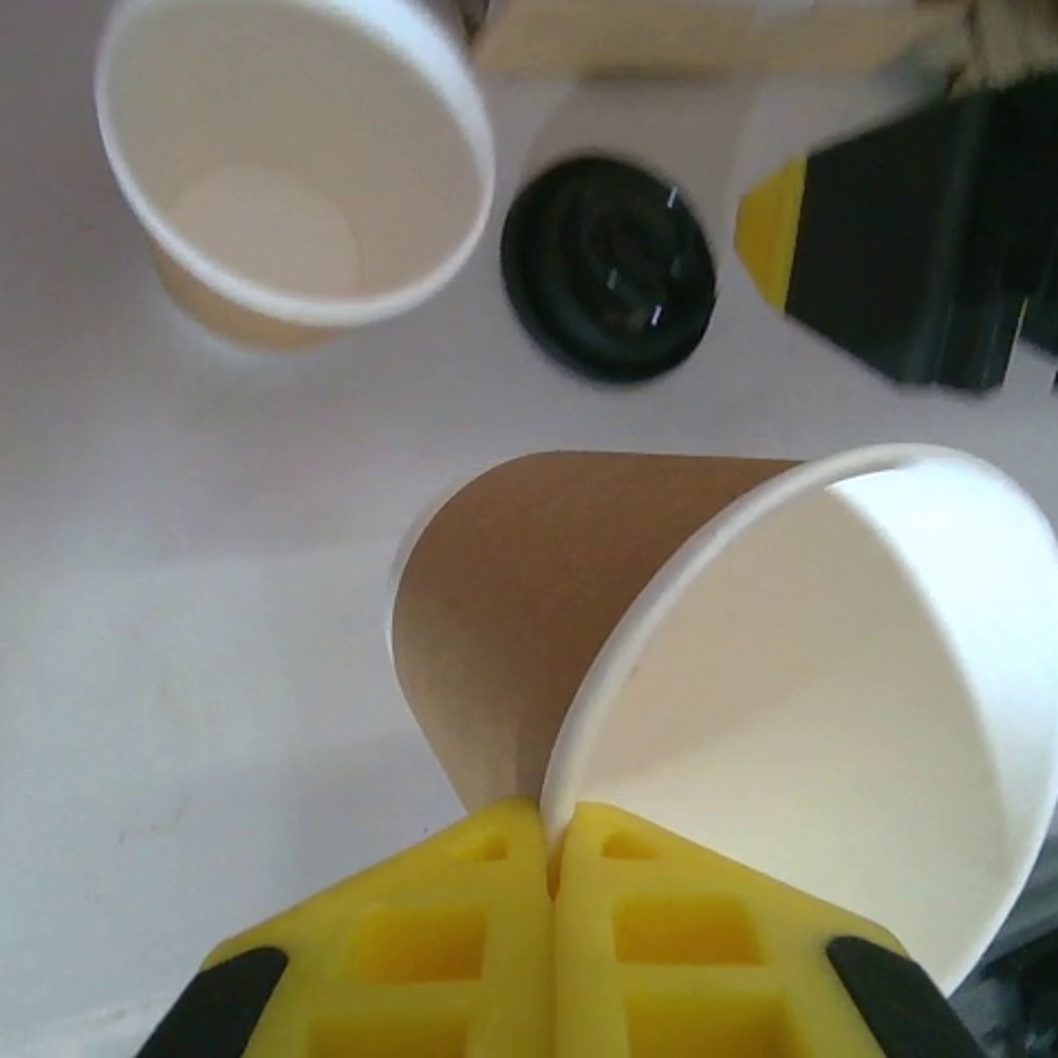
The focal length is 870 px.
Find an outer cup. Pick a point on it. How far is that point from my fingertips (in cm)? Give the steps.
Where the fingertips would meet: pixel (558, 850), depth ~ 9.4 cm
Outer cup: pixel (300, 144), depth ~ 25.9 cm
Forward = object depth - fingertip depth = 25.9 - 9.4 = 16.5 cm
Right of the fingertips ~ -7.5 cm
Down from the fingertips ~ -15.0 cm
Straight-line distance = sqrt(forward**2 + right**2 + down**2) = sqrt(16.5**2 + (-7.5)**2 + (-15.0)**2) = 23.5 cm
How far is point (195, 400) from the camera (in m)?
0.265
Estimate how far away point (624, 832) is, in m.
0.083
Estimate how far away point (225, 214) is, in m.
0.272
